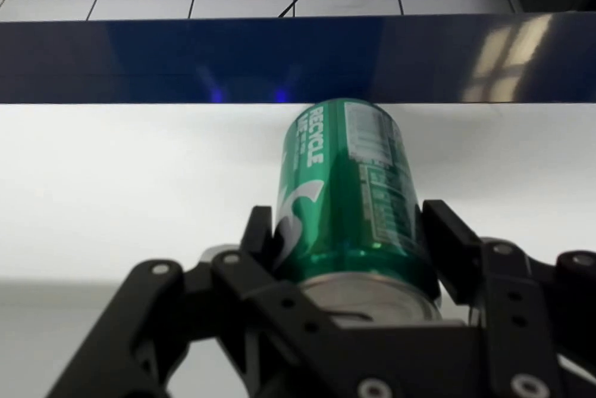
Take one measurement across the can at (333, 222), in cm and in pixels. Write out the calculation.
Physical span: about 5.3 cm
Opposite edges: (279, 236), (417, 202)
Span in pixels = sqrt((417 - 279)^2 + (236 - 202)^2) = 142 px
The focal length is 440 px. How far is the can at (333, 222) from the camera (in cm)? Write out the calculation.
Depth = focal length * physical span / span in pixels = 440 * 5.3 / 142 = 16.4 cm
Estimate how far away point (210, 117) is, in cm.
23.0
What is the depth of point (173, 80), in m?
0.234
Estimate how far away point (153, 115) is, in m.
0.230
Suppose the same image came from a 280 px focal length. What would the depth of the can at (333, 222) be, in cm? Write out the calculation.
Depth = focal length * physical span / span in pixels = 280 * 5.3 / 142 = 10.5 cm
